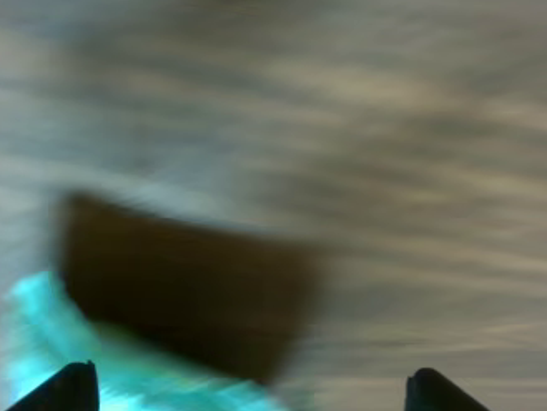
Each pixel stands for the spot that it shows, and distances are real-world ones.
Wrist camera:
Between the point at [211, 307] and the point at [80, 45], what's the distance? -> ~2.8 inches
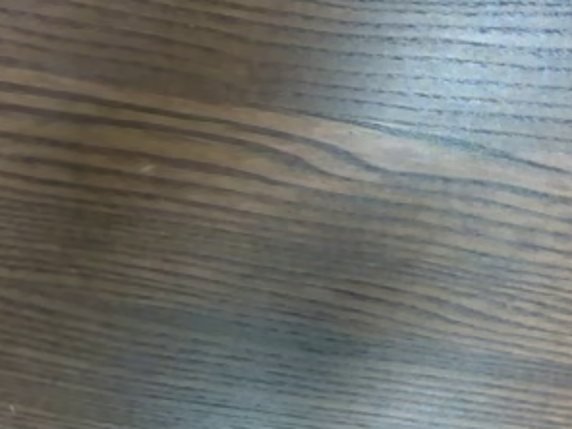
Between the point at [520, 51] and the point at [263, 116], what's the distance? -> ~3.3 inches
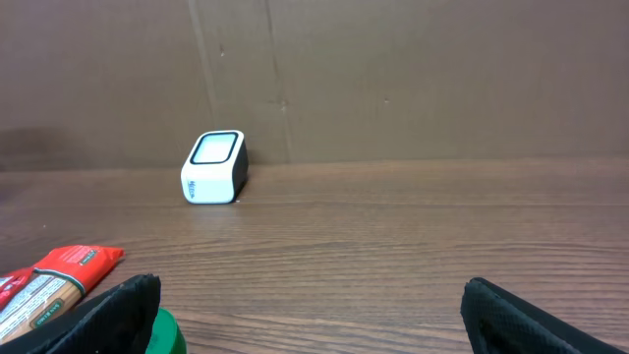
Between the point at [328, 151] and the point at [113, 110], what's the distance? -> ~18.5 inches
